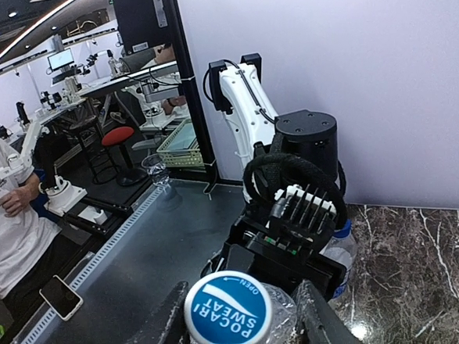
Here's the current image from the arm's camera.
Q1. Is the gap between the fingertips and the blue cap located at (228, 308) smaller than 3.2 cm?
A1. yes

